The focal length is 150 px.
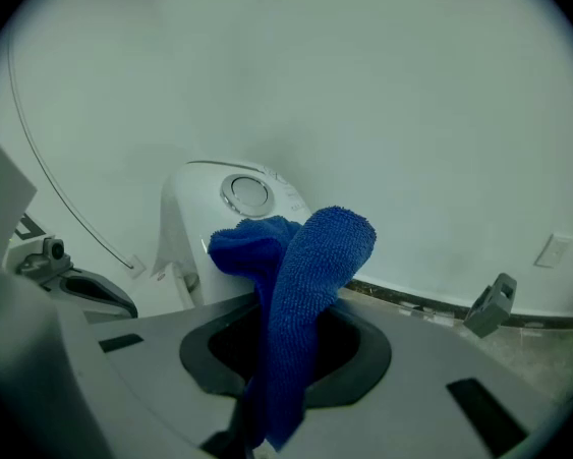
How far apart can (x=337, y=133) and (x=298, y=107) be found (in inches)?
4.69

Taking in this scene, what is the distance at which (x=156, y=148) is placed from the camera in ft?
1.806

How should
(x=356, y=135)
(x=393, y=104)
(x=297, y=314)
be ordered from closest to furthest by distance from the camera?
(x=297, y=314)
(x=393, y=104)
(x=356, y=135)

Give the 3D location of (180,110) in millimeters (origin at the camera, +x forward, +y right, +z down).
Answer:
(581, -562, -614)

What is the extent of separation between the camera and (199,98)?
47.9 centimetres

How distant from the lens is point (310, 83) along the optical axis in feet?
0.859

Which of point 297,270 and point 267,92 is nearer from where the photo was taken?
point 297,270

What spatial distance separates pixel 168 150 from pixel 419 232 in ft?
3.414

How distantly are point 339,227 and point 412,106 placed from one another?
0.314 m

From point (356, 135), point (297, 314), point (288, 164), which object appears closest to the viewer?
point (297, 314)

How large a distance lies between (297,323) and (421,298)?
1.822ft

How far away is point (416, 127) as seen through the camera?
20.0 centimetres

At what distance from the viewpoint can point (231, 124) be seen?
0.472m

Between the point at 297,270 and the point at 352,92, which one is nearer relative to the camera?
the point at 297,270

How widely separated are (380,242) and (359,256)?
1.250ft

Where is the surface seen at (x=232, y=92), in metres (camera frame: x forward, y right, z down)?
(0.379, -0.180, -0.445)

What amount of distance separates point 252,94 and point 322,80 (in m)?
0.216

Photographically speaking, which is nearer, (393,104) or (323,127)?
(393,104)

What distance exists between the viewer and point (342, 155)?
1.069ft

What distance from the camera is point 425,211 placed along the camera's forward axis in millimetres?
274

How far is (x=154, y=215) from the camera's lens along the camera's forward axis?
1.991 ft

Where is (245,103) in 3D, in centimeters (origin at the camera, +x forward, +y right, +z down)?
(38.3, -12.9, -38.9)

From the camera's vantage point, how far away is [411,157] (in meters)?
0.236
